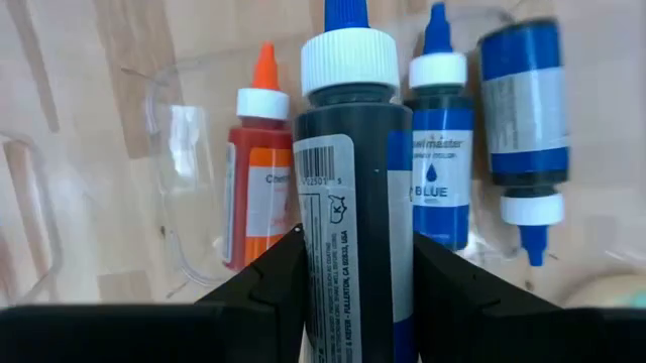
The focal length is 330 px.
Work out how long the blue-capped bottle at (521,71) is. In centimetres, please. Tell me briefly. Probably 12.2 cm.
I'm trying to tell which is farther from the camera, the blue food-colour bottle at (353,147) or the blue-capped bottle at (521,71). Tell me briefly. It's the blue-capped bottle.
